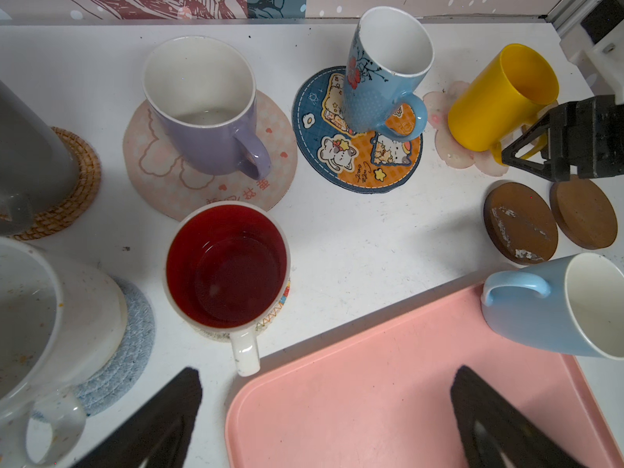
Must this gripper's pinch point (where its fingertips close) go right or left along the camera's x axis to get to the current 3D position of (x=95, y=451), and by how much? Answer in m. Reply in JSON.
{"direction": "left", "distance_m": 0.055}

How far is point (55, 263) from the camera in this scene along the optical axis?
158mm

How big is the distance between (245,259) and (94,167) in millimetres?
169

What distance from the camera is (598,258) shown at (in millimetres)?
225

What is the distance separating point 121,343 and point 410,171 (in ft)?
1.144

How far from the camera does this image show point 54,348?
5.73 inches

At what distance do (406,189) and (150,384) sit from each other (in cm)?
32.6

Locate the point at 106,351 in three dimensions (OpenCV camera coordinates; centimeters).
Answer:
(-14.7, 7.9, 19.8)

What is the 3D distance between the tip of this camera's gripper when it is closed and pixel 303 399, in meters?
0.176

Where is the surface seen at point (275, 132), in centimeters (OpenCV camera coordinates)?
(-4.2, -11.5, 31.5)

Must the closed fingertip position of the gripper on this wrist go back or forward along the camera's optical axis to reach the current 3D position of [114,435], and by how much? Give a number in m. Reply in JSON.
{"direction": "back", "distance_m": 0.028}

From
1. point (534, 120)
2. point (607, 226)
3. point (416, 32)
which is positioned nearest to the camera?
point (416, 32)

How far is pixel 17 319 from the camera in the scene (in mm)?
211

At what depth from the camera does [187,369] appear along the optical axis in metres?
0.093

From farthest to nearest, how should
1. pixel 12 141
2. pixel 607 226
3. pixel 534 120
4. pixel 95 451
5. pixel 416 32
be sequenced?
pixel 607 226 > pixel 534 120 > pixel 416 32 > pixel 12 141 > pixel 95 451

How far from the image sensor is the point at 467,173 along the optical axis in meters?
0.358

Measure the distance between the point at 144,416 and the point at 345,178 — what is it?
28.0 cm

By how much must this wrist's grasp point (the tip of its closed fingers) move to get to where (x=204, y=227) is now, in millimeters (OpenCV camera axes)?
(-88, -54, 113)

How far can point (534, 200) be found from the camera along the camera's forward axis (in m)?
0.354

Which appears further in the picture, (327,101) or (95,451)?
(327,101)

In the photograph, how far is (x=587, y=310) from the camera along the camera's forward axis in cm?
24.5

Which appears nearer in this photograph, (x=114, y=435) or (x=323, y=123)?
(x=114, y=435)

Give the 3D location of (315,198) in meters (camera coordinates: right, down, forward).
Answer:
(0.005, -0.039, 0.305)

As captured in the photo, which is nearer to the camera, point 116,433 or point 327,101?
point 116,433

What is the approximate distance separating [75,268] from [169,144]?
0.514 ft

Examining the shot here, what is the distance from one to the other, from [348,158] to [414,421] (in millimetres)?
276

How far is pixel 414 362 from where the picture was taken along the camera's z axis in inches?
10.71
